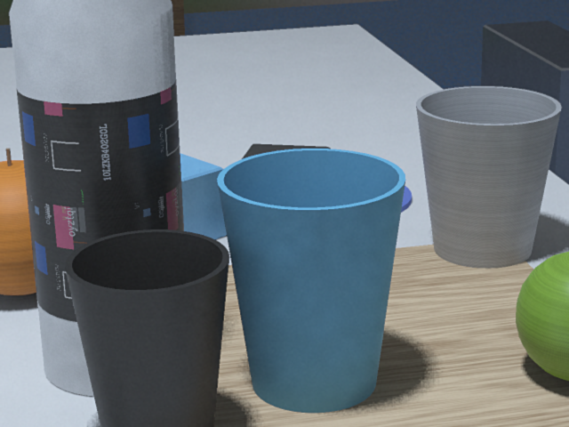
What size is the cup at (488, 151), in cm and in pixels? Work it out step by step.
Actual span ~ 11.8 cm
Edges: (488, 86), (488, 268)
Span in the image = 268 - 86 = 182 px
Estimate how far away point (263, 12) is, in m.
5.13
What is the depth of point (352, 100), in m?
1.12
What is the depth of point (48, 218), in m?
0.60
